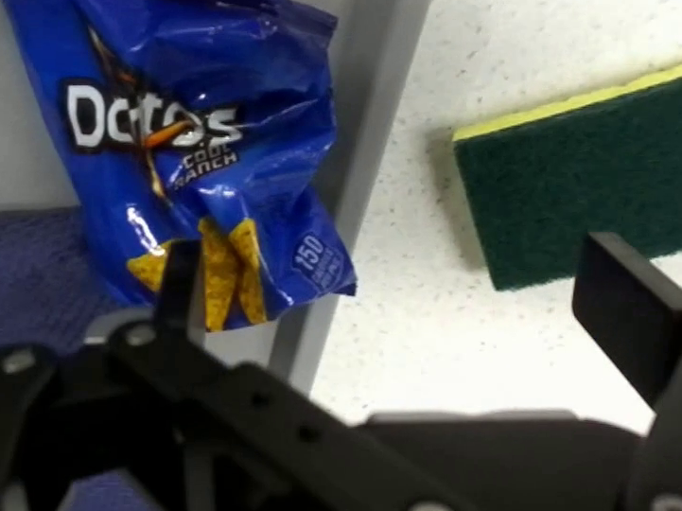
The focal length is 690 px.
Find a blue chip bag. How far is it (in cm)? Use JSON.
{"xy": [181, 72], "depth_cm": 20.5}
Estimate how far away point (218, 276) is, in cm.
23.7
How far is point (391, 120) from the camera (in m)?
0.24
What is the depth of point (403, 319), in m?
0.31
